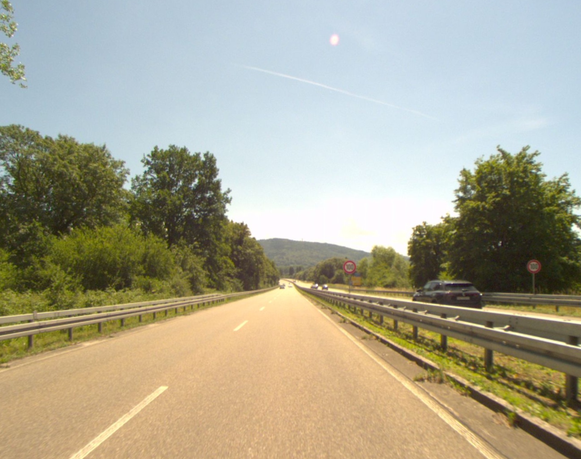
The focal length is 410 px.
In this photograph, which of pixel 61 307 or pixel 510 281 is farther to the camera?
pixel 510 281

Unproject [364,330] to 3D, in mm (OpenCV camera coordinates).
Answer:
(2484, 3451, 13494)

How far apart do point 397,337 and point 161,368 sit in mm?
6694

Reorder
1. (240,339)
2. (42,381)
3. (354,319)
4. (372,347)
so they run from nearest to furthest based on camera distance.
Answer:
(42,381) < (372,347) < (240,339) < (354,319)

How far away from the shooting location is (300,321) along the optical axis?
1866 cm

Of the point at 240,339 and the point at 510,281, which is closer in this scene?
the point at 240,339

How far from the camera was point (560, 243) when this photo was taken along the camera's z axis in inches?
1315

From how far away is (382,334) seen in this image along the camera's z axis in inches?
490

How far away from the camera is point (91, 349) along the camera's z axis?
11048 millimetres

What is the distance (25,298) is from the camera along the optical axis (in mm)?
15794

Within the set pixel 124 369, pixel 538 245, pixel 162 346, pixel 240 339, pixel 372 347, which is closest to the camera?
pixel 124 369

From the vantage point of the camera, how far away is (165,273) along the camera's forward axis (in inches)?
1362

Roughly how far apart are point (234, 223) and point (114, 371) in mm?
72333

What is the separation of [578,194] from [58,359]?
131ft

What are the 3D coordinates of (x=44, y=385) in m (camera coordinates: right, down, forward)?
(-4.37, 2.77, 6.89)

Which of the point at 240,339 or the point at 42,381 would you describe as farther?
the point at 240,339

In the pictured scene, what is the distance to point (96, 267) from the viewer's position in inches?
1187

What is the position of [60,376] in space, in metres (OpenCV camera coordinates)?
(-4.49, 2.87, 7.63)

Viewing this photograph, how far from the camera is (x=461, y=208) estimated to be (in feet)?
112

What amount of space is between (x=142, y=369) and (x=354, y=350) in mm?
4982

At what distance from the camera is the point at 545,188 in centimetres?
3376

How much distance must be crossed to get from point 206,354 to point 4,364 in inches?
174

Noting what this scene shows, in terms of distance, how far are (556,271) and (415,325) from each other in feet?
82.7
